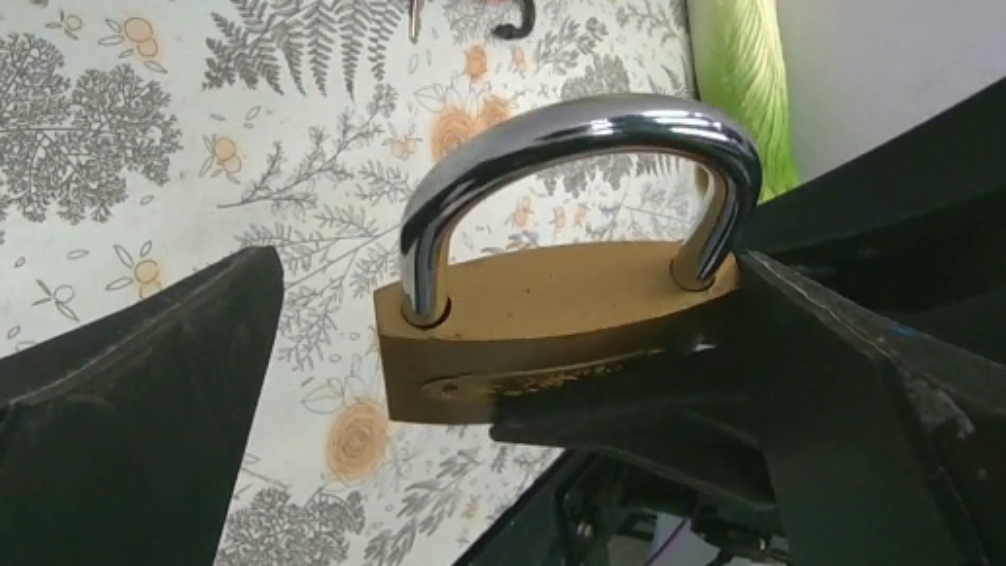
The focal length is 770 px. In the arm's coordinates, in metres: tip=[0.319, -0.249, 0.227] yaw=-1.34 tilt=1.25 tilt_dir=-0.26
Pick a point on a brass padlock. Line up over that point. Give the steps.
Brass padlock: pixel (475, 333)
Spot straight below the gripper: (503, 268)
Error right in the picture ~ -0.017 m
Error up in the picture ~ -0.010 m
Picture right, in the arm's axes = (cos(yaw), sin(yaw)) = (cos(-1.34), sin(-1.34)) = (0.229, -0.973)
Picture up, in the arm's axes = (-sin(yaw), cos(yaw)) = (0.973, 0.229)
Move = error right * picture right + error up * picture up = -0.017 * (0.229, -0.973) + (-0.010) * (0.973, 0.229) = (-0.014, 0.014) m
Target = tip + move = (0.319, -0.249) + (-0.014, 0.014) = (0.305, -0.235) m
Length of the move = sqrt((-0.014)**2 + 0.014**2) = 0.01980 m
Lined up before moving (within 0.02 m)? 0.01980 < 0.02, so yes
